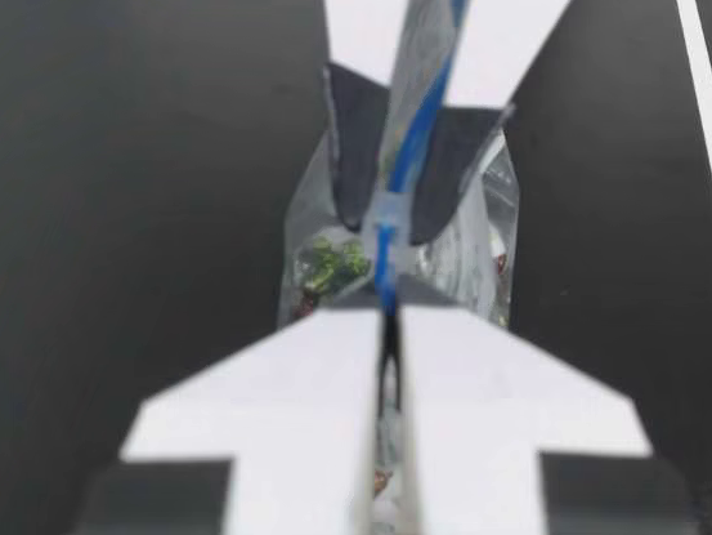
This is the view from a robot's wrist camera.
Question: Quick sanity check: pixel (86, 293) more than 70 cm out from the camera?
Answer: no

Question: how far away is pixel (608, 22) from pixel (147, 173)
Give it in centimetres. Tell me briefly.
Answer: The real-world distance between pixel (147, 173) and pixel (608, 22) is approximately 27.2 cm.

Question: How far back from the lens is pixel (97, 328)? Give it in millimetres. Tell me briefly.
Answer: From the lens, pixel (97, 328) is about 314 mm away.

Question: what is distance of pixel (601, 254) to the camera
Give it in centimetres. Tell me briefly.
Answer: Looking through the camera, pixel (601, 254) is about 34.7 cm away.

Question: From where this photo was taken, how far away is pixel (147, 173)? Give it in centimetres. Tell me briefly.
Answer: Pixel (147, 173) lies at roughly 36.7 cm from the camera.

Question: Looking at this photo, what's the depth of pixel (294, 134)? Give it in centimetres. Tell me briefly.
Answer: The camera sees pixel (294, 134) at a depth of 38.6 cm.

